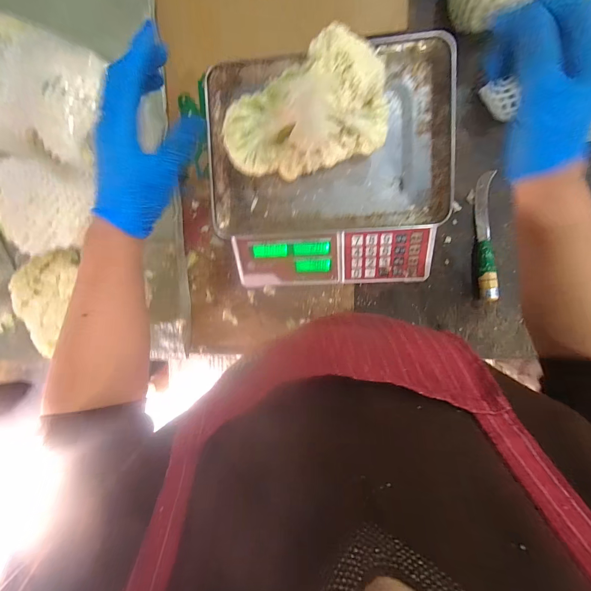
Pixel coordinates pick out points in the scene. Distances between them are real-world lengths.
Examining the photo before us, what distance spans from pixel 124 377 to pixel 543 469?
346 mm

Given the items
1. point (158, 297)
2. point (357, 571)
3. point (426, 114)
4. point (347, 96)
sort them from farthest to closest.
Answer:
point (158, 297), point (426, 114), point (347, 96), point (357, 571)

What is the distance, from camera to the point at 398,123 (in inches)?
15.46

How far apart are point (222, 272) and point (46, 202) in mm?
265

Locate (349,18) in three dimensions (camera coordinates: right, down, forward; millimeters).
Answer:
(86, -442, 472)

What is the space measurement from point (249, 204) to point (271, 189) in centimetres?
3.8

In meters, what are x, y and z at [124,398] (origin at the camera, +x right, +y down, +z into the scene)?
(-0.177, 0.107, 0.306)

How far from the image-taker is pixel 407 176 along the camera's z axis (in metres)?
0.399

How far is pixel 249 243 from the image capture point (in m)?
0.467

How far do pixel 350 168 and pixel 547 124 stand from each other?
216mm

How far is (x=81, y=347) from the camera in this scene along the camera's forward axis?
273mm

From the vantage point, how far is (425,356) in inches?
9.39

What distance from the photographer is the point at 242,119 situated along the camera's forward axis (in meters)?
0.332

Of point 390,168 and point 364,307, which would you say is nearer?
point 390,168

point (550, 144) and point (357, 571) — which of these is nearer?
point (357, 571)

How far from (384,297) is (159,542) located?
0.440 metres

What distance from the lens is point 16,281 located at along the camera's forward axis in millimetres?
474

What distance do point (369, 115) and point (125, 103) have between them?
25.7cm

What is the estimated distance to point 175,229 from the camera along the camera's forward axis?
53.6cm

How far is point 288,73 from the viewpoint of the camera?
35.8 centimetres

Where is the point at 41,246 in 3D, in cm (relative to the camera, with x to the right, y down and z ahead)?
(-37.2, -7.2, 43.4)

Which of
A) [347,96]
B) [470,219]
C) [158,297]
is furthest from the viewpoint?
[158,297]

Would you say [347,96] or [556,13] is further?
[347,96]
